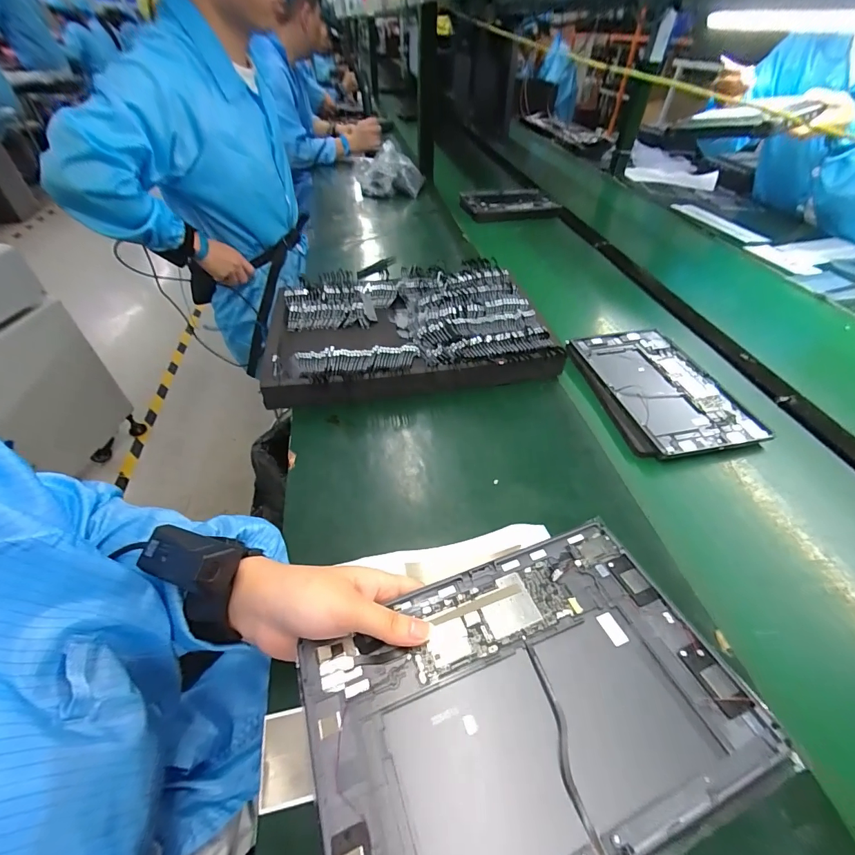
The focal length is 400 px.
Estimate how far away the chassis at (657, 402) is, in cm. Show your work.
Edge pixels: (567, 344), (772, 437)
Real span ≈ 33.2 cm
Apparent span = √((772 - 567)² + (437 - 344)²) = 225 px
Distance from the camera = focal length × real span / apparent span = 400 × 33.2 / 225 = 59.0 cm
